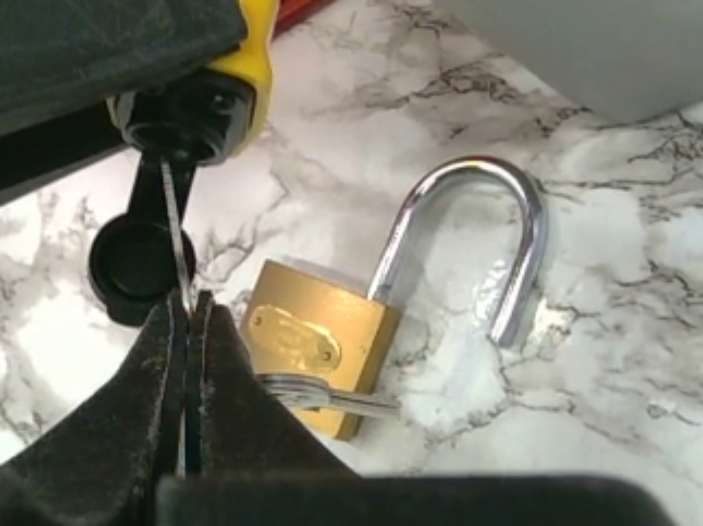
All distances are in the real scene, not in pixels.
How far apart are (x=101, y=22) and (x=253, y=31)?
0.028 metres

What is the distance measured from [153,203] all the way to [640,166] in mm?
163

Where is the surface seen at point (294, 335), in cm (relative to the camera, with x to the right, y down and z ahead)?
(-2.2, 2.7, 32.2)

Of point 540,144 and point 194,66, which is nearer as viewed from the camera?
point 194,66

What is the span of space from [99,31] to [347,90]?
23.6cm

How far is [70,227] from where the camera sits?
471 mm

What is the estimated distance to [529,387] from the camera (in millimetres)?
278

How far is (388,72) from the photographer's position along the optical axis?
1.147 ft

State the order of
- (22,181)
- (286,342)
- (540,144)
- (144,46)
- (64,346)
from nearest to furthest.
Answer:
(144,46)
(22,181)
(540,144)
(286,342)
(64,346)

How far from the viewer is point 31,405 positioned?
44.9 centimetres

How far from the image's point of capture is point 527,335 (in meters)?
0.283

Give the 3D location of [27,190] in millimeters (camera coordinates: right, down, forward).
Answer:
(-75, -17, 190)

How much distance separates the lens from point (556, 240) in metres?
0.286

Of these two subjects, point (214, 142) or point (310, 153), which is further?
point (310, 153)

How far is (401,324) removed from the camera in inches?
12.34

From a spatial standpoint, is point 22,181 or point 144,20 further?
point 22,181

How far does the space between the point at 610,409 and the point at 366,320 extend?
8.5cm

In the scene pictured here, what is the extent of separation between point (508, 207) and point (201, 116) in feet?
0.541

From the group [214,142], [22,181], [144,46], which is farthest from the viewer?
[22,181]

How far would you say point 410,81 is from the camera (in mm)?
341

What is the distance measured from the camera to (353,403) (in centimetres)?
30.1

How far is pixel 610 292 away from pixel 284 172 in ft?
0.509

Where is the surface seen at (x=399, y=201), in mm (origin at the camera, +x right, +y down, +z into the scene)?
(17, -24, 329)
